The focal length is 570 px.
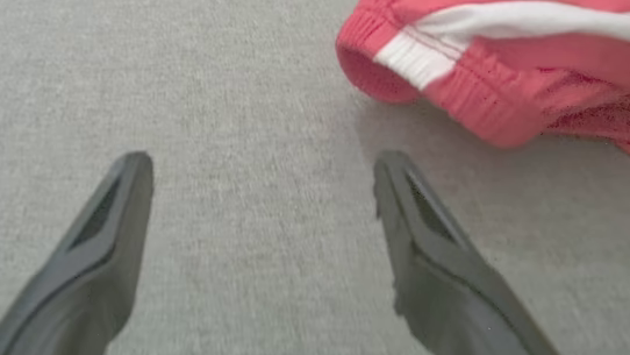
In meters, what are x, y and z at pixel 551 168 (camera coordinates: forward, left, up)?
(0.215, -0.085, 0.004)

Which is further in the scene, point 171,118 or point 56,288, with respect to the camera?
point 171,118

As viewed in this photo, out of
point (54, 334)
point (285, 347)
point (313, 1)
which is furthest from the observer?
point (313, 1)

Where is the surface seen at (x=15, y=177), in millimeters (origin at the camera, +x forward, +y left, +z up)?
(184, 101, 0)

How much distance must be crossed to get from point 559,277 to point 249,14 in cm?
18.4

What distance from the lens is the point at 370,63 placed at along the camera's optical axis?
0.662ft

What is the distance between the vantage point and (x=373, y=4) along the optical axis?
18.8cm

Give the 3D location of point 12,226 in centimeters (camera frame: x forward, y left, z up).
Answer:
(17.0, 9.4, -1.5)

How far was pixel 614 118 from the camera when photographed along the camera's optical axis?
218 mm

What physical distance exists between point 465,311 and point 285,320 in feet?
0.296

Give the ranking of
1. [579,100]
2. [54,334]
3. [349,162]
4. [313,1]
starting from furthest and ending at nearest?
1. [313,1]
2. [349,162]
3. [579,100]
4. [54,334]

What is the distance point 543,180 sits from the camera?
0.209 metres

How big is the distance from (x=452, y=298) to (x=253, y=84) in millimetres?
169

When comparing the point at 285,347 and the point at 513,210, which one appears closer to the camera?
the point at 285,347

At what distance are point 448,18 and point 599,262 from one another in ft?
0.293

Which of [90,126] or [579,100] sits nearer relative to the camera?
[579,100]

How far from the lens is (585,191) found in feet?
0.682

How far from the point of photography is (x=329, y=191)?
19.4 centimetres

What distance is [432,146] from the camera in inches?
8.52

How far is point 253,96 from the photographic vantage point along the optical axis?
0.746 feet

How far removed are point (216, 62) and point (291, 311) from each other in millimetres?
124

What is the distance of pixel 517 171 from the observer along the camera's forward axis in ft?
0.692

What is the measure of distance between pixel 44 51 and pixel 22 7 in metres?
0.053
